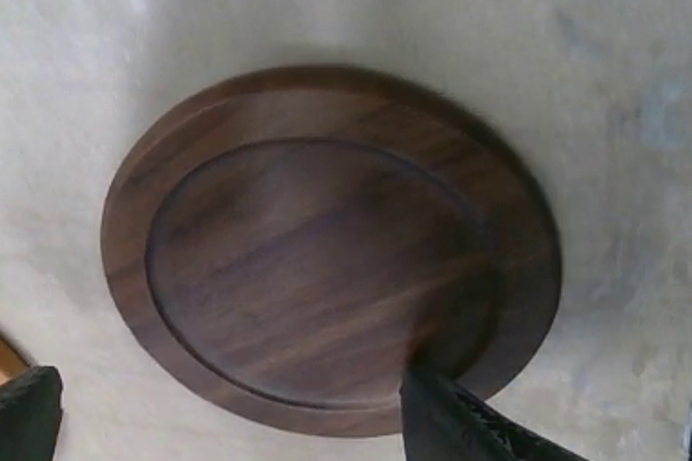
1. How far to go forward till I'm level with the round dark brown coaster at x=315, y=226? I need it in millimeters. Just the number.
10
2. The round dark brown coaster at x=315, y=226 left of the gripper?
No.
